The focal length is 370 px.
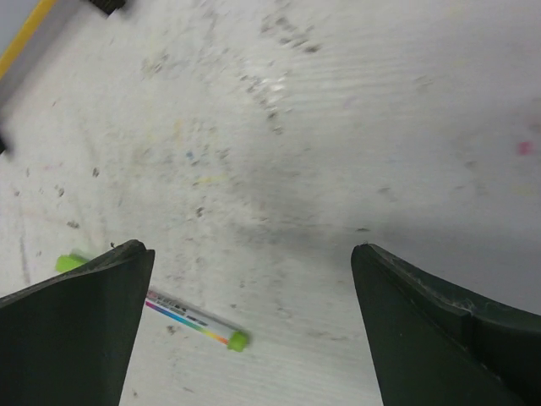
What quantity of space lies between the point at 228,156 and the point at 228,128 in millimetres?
14

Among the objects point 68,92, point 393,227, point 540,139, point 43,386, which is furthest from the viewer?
point 68,92

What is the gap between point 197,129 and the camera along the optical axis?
191 millimetres

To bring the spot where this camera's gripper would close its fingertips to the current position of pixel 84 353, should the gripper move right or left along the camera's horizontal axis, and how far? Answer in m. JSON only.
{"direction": "left", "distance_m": 0.039}

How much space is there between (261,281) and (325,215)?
5.2cm

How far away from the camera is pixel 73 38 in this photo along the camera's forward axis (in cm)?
20.8

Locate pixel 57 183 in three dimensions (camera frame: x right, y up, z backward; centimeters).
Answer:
(-14.2, 1.3, -23.9)

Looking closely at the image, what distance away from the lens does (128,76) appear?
199 millimetres

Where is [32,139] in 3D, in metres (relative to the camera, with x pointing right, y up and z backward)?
(-0.160, 0.043, -0.239)

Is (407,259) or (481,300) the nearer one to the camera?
(481,300)

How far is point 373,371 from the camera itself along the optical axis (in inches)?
7.23

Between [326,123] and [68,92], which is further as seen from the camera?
[68,92]

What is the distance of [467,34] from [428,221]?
7.4cm

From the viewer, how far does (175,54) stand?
18.6 centimetres

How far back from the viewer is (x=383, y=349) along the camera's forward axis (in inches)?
4.61

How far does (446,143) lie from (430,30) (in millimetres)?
45

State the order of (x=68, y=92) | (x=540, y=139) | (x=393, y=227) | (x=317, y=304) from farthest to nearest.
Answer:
(x=68, y=92) > (x=317, y=304) > (x=393, y=227) > (x=540, y=139)

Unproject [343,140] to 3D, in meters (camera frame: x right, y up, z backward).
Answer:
(0.032, 0.028, -0.165)

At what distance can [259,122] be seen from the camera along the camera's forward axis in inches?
6.98

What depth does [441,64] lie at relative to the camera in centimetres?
14.5

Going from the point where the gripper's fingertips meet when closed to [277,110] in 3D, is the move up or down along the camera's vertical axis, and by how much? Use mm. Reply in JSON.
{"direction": "up", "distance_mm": 61}

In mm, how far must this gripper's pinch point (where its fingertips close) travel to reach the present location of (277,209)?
39

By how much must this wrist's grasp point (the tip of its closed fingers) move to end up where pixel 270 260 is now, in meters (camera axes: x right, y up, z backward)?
(0.008, -0.012, -0.042)

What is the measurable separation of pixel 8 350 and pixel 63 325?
1.9 cm

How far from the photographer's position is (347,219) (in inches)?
6.76

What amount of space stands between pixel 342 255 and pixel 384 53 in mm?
91

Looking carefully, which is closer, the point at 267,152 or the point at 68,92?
the point at 267,152
